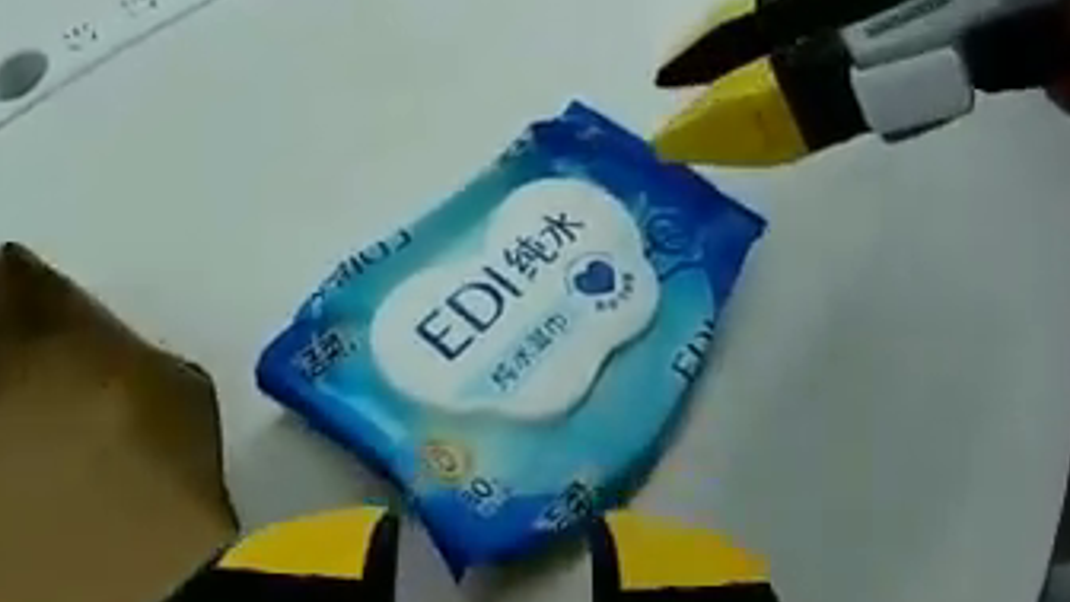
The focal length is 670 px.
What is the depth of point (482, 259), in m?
0.237
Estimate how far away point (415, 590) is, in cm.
19.9
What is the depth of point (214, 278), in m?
0.260
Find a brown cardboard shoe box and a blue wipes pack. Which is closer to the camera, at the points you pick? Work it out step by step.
Brown cardboard shoe box: pixel (1, 492), depth ≈ 18.2 cm
Blue wipes pack: pixel (504, 355), depth ≈ 21.4 cm
Depths: 18.2 < 21.4
Closer: brown cardboard shoe box
